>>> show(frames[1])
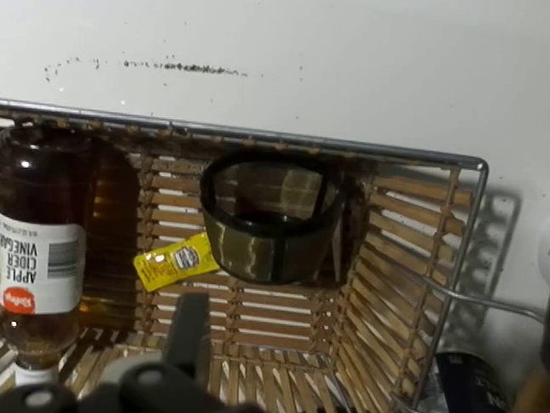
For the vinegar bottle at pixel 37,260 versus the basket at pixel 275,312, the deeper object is the basket.
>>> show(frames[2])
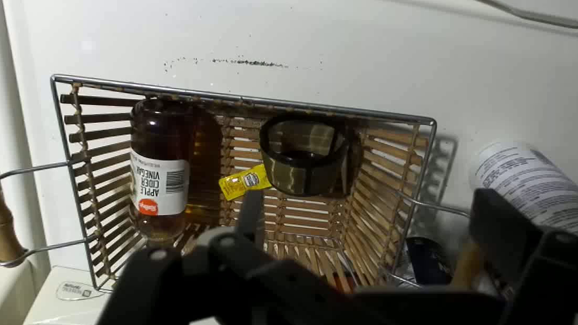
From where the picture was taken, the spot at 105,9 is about 15 inches away.
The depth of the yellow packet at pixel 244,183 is 18 inches.
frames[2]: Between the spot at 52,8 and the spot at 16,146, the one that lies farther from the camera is the spot at 16,146.
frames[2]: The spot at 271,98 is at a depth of 16 inches.
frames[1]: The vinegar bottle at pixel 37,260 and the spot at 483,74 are 12 inches apart.
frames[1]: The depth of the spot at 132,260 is 19 inches.
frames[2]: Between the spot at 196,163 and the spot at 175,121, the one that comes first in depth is the spot at 175,121.
